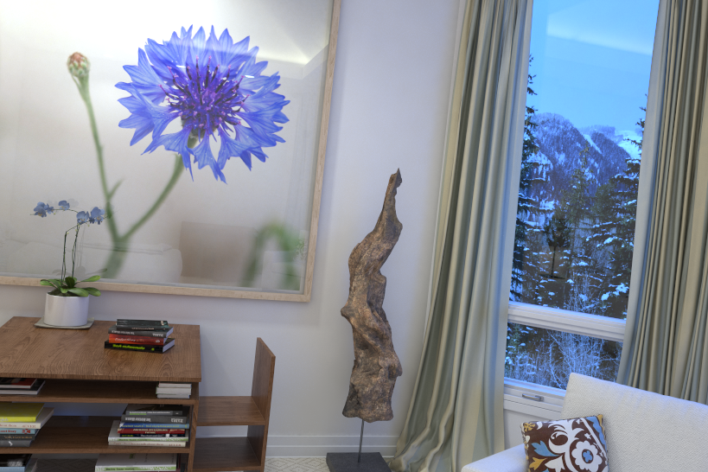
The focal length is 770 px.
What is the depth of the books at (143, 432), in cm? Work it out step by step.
Endpoints: (109, 431), (188, 439)
True span ≈ 26.9 cm
Apparent span = sqrt((188 - 109)^2 + (439 - 431)^2) = 79 px
Depth = focal length * true span / apparent span = 770 * 26.9 / 79 = 262.2 cm
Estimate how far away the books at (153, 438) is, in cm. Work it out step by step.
Endpoints: (108, 435), (188, 440)
True span ≈ 27.4 cm
Apparent span = sqrt((188 - 108)^2 + (440 - 435)^2) = 80 px
Depth = focal length * true span / apparent span = 770 * 27.4 / 80 = 263.7 cm
